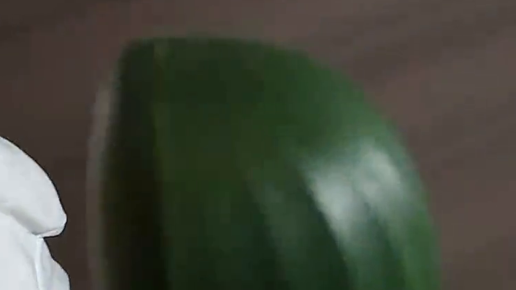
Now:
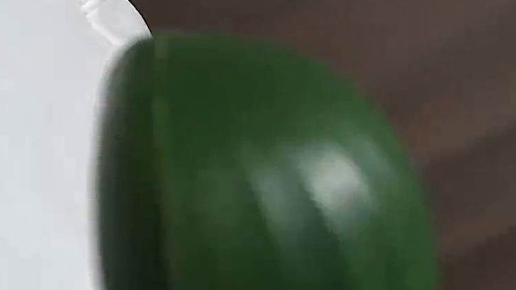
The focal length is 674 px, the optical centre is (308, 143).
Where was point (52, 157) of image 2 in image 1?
out of view
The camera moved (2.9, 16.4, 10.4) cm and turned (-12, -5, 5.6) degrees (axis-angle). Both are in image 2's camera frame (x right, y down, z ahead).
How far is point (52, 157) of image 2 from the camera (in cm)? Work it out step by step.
In image 1: out of view, so can't triangulate
Depth by eye ~ 27.1 cm
